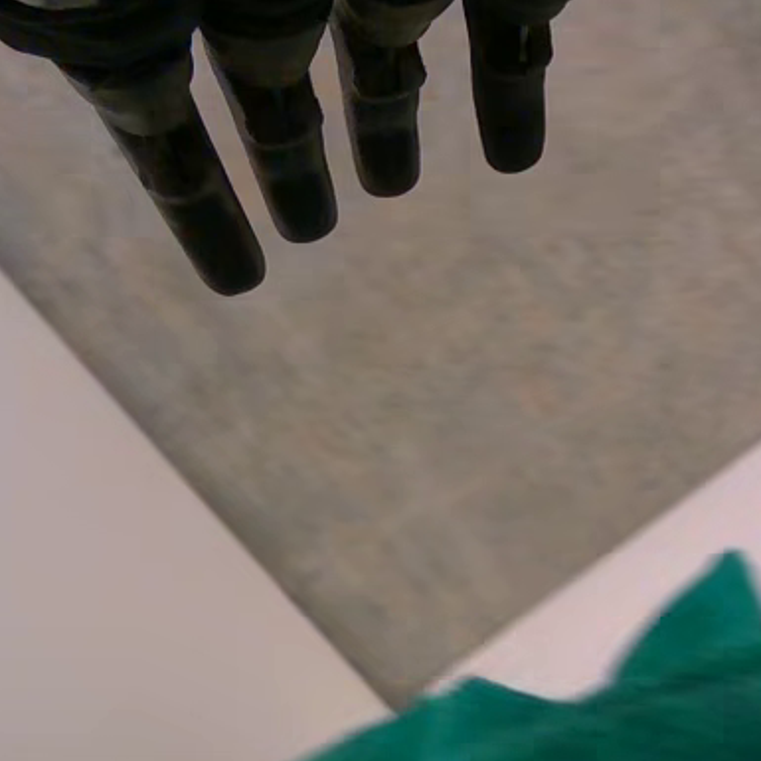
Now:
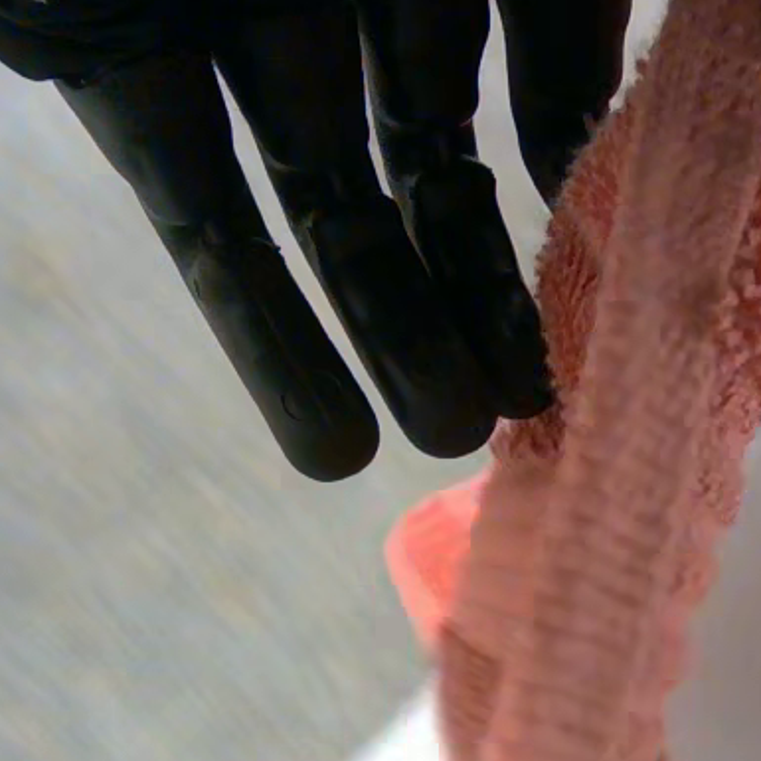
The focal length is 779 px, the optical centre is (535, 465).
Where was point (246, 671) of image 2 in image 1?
[529, 453]
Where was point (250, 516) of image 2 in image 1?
[549, 313]
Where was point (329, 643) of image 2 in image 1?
[602, 440]
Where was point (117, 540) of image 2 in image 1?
[437, 320]
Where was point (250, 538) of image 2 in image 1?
[547, 333]
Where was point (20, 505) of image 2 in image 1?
[363, 277]
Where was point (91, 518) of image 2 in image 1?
[418, 297]
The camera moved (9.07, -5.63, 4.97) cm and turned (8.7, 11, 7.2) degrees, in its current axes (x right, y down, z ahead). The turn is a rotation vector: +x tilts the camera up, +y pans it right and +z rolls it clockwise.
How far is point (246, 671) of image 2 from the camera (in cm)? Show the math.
Match in image 1: (529, 453)
Lens distortion: small
Corrected for the turn = (529, 453) rotated by (-8.7, -11, -7.2) degrees = (383, 583)
Shift in x = 383 - 246 = 137 px
Pixels from centre = 383 - 535 = -152 px
Depth = (focal length * move right - pixels from centre * move ahead) / shift = (779 * 9.07 - (-152) * 4.97) / 137 = (7065.53 - (-755.44)) / 137 = 7820.97 / 137 = 57.1 cm
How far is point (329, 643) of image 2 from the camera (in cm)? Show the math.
Match in image 1: (602, 440)
Lens distortion: small
Corrected for the turn = (602, 440) rotated by (-8.7, -11, -7.2) degrees = (456, 560)
Shift in x = 456 - 329 = 127 px
Pixels from centre = 456 - 535 = -79 px
Depth = (focal length * move right - pixels from centre * move ahead) / shift = (779 * 9.07 - (-79) * 4.97) / 127 = (7065.53 - (-392.63)) / 127 = 7458.16 / 127 = 58.7 cm
